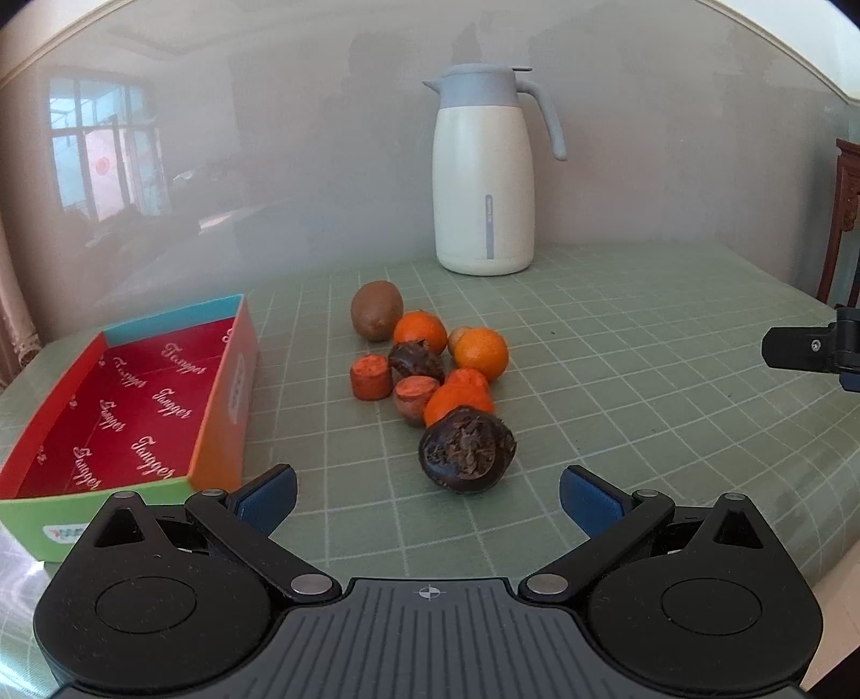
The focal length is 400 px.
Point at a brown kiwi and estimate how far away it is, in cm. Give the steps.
Location: (377, 311)
Edge pixels: (361, 338), (390, 282)
Span in pixels = √((390 - 361)² + (338 - 282)²) = 63 px
Actual span ≈ 5.6 cm
Depth = focal length · actual span / span in pixels = 400 · 5.6 / 63 = 35.6 cm
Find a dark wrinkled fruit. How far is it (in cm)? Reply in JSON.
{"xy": [466, 449], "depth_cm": 18.5}
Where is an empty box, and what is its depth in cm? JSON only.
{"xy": [127, 398], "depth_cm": 28.8}
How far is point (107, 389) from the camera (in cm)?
28.6
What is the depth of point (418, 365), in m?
0.259
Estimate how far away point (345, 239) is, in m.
0.530
